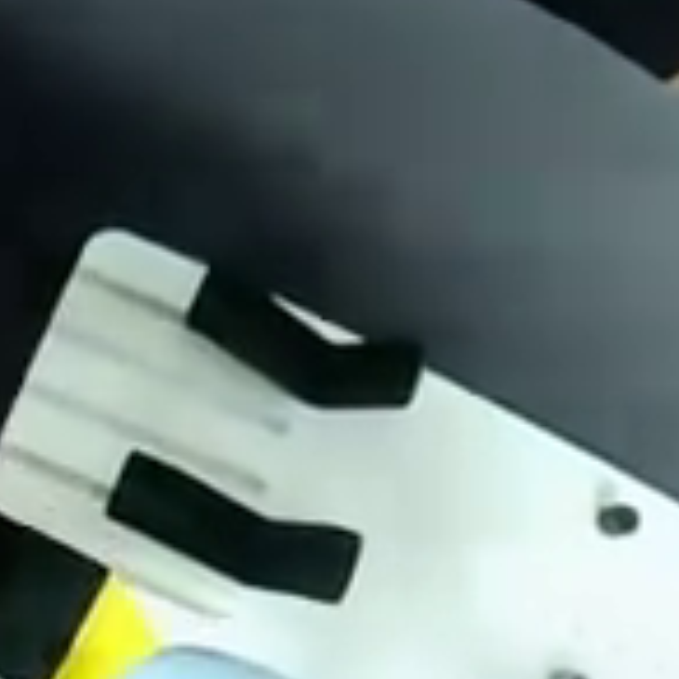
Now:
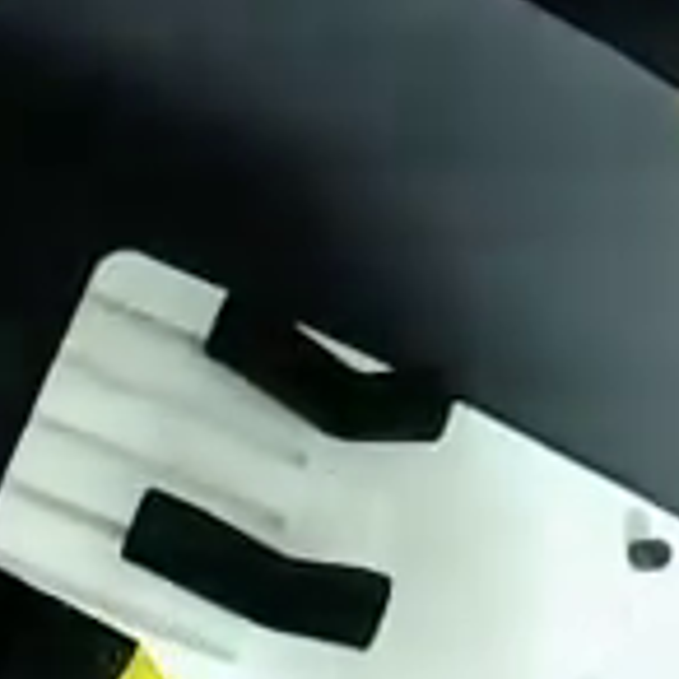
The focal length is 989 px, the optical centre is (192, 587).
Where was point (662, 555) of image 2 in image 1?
[630, 521]
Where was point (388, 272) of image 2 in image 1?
[363, 250]
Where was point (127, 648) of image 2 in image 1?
[105, 579]
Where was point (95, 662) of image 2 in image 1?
[73, 588]
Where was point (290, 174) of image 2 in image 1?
[271, 158]
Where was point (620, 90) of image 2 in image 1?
[602, 82]
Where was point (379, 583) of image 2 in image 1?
[350, 541]
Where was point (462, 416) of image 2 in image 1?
[432, 385]
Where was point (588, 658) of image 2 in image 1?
[558, 618]
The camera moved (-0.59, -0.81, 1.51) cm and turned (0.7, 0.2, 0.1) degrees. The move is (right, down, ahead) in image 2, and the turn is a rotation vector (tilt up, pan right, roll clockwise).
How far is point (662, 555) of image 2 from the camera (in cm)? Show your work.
Match in image 1: (630, 521)
Lens distortion: too large to triangulate
Depth by eye ≈ 30.2 cm
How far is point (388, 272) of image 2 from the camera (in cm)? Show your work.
Match in image 1: (363, 250)
Lens distortion: too large to triangulate
Depth by eye ≈ 30.5 cm
